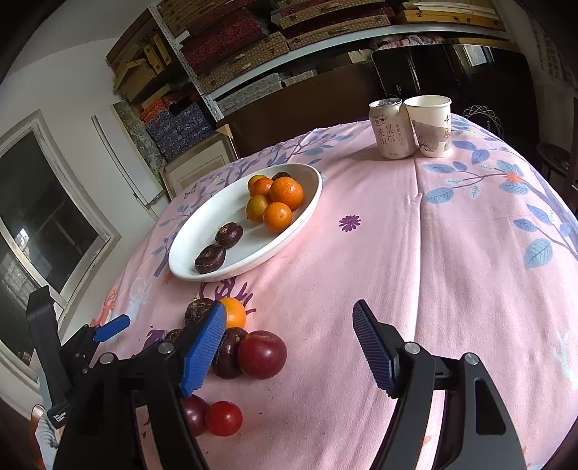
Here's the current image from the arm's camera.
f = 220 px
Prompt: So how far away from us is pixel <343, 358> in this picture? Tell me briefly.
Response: In this image, the depth of pixel <343, 358> is roughly 5.7 in.

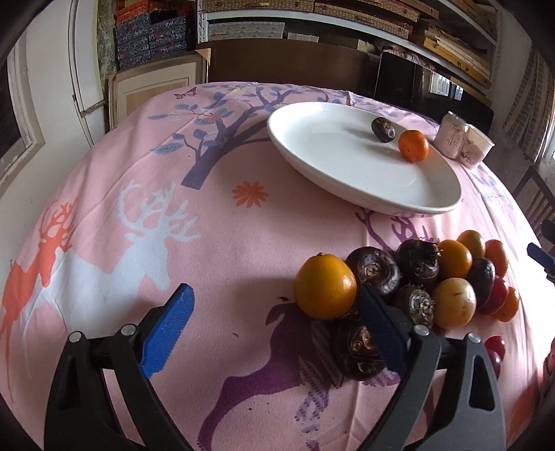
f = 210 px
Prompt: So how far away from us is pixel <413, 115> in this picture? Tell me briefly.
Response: In this image, the depth of pixel <413, 115> is roughly 17.5 in.

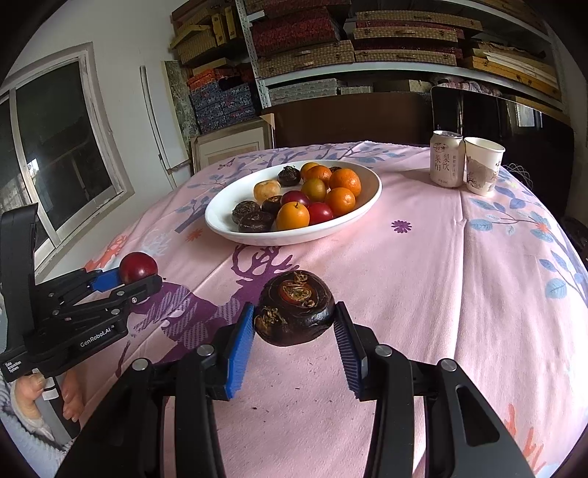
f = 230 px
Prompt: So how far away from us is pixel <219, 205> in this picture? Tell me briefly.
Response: In this image, the depth of pixel <219, 205> is roughly 13.5 in.

